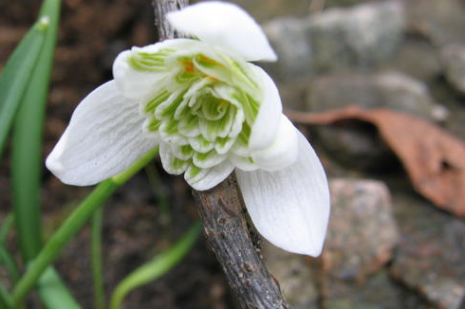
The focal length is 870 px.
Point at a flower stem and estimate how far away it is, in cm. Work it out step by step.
Location: (74, 226)
Endpoints: (11, 296), (156, 148)
Apparent span = sqrt((156 - 11)^2 + (296 - 148)^2) = 207 px
Actual span ≈ 3.6 cm
Depth = focal length * actual span / apparent span = 870 * 3.6 / 207 = 15.1 cm
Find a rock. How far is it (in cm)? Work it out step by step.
Location: (338, 39)
Endpoints: (275, 50), (404, 24)
Apparent span = sqrt((404 - 275)^2 + (50 - 24)^2) = 132 px
Actual span ≈ 3.8 cm
Depth = focal length * actual span / apparent span = 870 * 3.8 / 132 = 25.0 cm
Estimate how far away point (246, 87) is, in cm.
12.9
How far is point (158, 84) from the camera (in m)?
0.13
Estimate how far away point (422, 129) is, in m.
0.21
